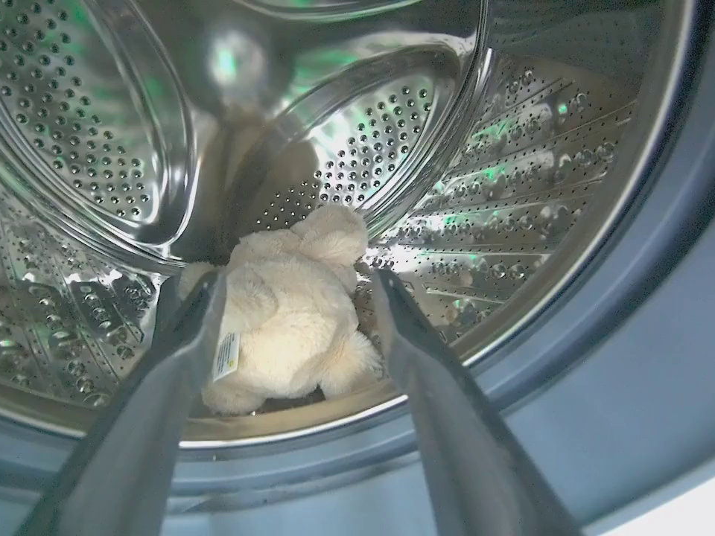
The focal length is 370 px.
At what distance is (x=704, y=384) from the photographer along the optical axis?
0.459 feet

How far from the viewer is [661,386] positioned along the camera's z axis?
0.151 meters

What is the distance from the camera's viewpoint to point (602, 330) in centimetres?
17.4

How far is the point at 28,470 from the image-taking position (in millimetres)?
131

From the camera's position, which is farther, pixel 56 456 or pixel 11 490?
pixel 56 456

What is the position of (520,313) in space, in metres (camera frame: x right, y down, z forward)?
(0.087, 0.024, 0.209)

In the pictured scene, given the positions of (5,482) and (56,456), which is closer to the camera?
(5,482)

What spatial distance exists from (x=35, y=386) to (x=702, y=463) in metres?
0.279

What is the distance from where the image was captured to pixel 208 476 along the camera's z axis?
18.2 centimetres

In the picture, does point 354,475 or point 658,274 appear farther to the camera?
point 354,475

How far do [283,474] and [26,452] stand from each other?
0.120 m

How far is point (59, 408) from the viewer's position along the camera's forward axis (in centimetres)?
15.5

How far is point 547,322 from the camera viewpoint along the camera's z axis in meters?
0.194

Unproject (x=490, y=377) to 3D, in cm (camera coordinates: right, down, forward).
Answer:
(6.9, 5.8, 20.3)

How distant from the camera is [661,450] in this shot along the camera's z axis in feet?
0.475

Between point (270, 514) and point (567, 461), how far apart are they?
139mm

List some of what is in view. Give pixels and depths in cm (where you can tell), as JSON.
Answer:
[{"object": "grey seal", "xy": [657, 312], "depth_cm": 15.9}, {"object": "drum", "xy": [60, 149]}, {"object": "plush laundry", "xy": [293, 327]}]

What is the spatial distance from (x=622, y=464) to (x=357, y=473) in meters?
0.117
